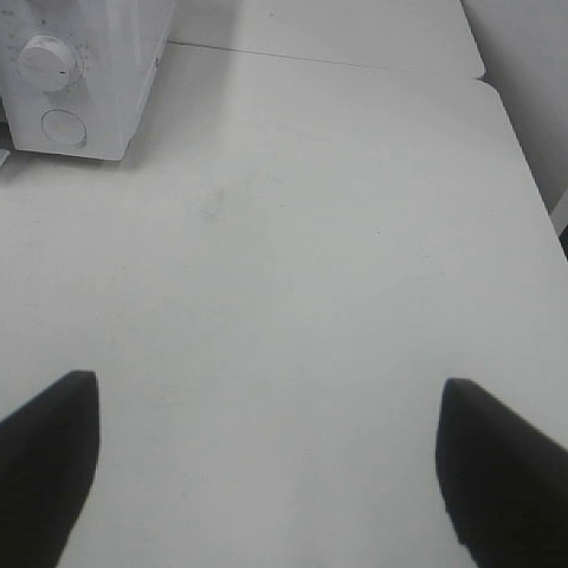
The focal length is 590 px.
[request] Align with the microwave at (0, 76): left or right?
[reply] left
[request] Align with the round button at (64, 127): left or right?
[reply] left
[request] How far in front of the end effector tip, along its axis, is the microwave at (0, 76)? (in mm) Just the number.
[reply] 378
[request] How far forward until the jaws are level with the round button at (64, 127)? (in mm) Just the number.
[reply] 395
